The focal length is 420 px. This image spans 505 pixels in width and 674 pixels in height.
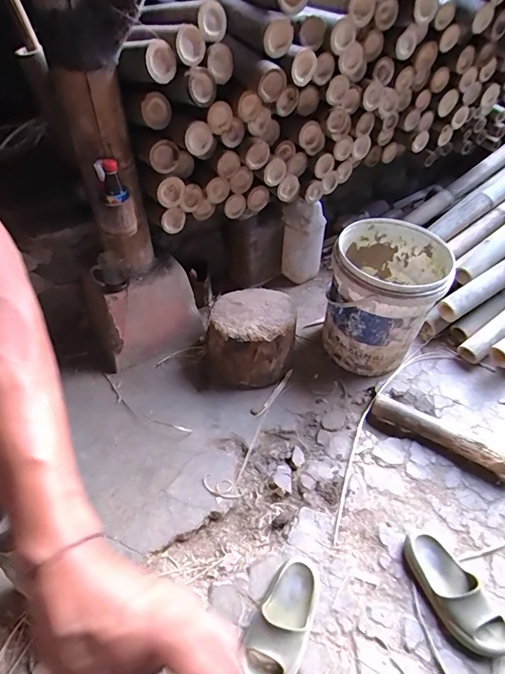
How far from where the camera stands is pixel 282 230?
1.42 m

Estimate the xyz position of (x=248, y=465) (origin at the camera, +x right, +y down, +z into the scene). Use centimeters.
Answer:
(-1.2, 33.4, 108.0)

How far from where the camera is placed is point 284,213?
1.38 metres

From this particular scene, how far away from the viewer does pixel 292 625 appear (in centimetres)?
78.8

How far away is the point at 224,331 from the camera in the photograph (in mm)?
1122

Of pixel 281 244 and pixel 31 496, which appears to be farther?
pixel 281 244

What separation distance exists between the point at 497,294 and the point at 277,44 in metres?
1.00

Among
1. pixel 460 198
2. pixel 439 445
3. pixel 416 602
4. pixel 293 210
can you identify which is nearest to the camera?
pixel 416 602

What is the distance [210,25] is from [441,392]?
3.592 ft

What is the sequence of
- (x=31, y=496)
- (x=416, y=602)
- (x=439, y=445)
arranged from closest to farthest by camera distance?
(x=31, y=496) < (x=416, y=602) < (x=439, y=445)

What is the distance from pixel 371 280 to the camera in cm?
100.2

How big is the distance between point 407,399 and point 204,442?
1.972ft

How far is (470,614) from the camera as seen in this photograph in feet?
2.65

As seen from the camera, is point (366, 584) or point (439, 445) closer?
point (366, 584)

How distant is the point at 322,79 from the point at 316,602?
116.4 centimetres

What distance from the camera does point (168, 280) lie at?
3.921 feet

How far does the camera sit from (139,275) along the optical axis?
45.77 inches

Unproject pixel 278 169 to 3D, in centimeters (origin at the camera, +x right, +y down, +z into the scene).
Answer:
(6.9, -44.2, 110.0)

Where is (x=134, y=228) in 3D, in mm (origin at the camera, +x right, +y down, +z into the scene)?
(-287, -264, 1010)

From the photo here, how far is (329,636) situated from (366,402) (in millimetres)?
589

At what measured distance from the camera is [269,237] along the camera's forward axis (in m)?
1.40

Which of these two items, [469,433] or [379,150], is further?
[379,150]

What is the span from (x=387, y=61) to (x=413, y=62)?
283mm
